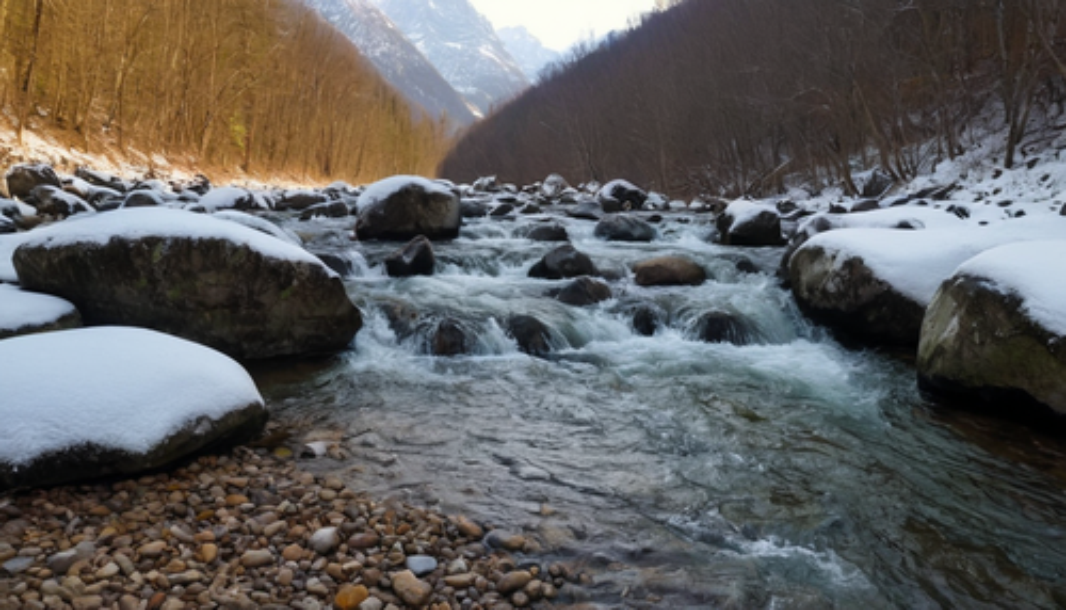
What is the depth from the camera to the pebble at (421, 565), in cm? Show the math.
Edge pixels: (405, 565), (437, 565)
Real size across the view ≈ 11.9 cm
Size in pixels = 437 - 405 = 32 px
Focal length ≈ 610 px
Depth = focal length · real size / size in pixels = 610 · 11.9 / 32 = 226.8 cm
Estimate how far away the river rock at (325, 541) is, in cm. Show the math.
Edge pixels: (308, 540), (340, 540)
Real size across the view ≈ 12.0 cm
Size in pixels = 340 - 308 = 32 px
Depth = focal length · real size / size in pixels = 610 · 12.0 / 32 = 228.8 cm
